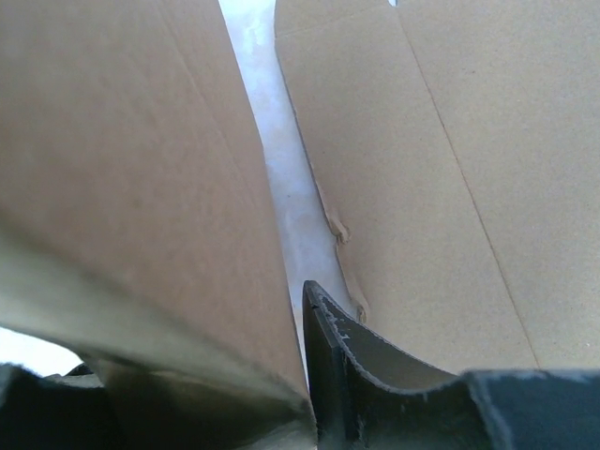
the point at (588, 199) camera distance ... 0.165 m
the point at (284, 380) camera distance ... 0.076 m
the point at (472, 280) camera distance ... 0.167 m
the point at (484, 265) camera distance ... 0.167 m
the point at (550, 123) camera distance ... 0.174 m
the point at (444, 338) camera distance ... 0.164 m
